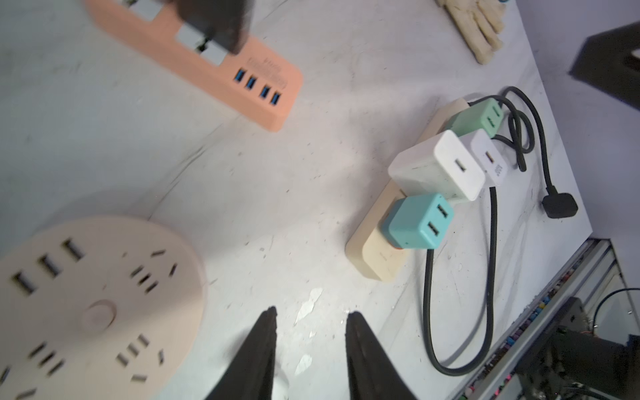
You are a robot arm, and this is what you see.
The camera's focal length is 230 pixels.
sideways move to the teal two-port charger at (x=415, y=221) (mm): 79 right
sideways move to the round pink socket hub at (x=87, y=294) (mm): 129 left
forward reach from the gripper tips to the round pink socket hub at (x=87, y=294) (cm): 2.9
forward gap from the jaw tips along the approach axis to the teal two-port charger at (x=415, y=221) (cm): 8.8
